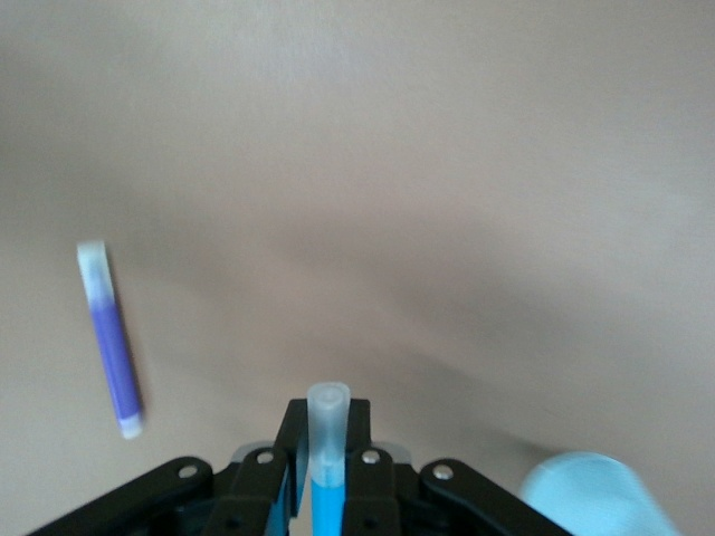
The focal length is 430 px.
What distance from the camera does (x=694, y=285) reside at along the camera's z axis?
26.4cm

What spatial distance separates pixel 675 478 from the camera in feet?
1.010

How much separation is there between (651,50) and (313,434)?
255mm

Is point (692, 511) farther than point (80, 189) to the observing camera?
Yes

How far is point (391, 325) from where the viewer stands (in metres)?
0.283

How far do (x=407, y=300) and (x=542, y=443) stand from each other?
0.146 meters

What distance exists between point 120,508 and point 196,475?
0.058 ft

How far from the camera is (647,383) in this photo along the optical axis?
0.939 ft

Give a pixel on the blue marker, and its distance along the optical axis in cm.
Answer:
[326,469], 14.5 cm

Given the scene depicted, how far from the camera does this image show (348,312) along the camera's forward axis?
0.924 feet

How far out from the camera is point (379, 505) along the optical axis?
0.304 ft

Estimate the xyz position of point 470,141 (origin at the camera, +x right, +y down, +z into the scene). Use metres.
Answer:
(0.063, -0.073, 0.246)

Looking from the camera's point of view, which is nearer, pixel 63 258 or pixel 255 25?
pixel 255 25

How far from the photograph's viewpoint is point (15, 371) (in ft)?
1.015

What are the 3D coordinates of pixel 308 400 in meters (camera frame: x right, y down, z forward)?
(-0.018, 0.045, 0.149)

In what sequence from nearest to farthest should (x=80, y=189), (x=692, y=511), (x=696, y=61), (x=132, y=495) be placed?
(x=132, y=495) < (x=696, y=61) < (x=80, y=189) < (x=692, y=511)

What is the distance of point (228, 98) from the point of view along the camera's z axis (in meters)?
0.246

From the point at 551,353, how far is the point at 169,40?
0.298 m
